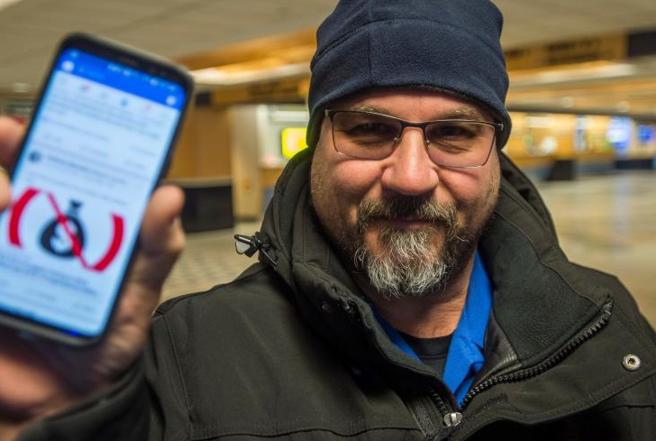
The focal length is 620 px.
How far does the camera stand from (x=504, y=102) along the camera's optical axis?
128 centimetres

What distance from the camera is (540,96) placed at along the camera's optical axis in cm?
1779

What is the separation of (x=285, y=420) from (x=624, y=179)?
29.1m

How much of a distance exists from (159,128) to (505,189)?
35.8 inches

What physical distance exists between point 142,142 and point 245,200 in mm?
14342

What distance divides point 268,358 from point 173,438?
0.20m

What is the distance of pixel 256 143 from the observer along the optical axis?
1481cm

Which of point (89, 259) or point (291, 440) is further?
point (291, 440)

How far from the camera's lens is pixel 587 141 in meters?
29.3

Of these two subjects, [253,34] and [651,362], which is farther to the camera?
[253,34]

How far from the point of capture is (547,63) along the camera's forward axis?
902cm

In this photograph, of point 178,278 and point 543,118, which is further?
point 543,118

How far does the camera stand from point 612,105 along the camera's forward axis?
76.7ft

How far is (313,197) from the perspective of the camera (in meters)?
1.25

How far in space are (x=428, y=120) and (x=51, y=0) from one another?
211 inches

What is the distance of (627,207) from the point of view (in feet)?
48.7

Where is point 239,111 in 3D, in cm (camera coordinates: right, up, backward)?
(-209, 255, -1464)

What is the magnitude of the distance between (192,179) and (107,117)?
1291 cm

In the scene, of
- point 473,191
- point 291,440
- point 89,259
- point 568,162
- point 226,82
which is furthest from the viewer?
point 568,162

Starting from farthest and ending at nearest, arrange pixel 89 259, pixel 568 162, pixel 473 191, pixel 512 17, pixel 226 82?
pixel 568 162, pixel 226 82, pixel 512 17, pixel 473 191, pixel 89 259

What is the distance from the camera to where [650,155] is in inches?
1345

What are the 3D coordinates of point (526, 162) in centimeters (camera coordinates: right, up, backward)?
(775, 224, -2453)

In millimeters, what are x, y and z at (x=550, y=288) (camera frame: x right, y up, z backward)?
(424, -129, -1195)
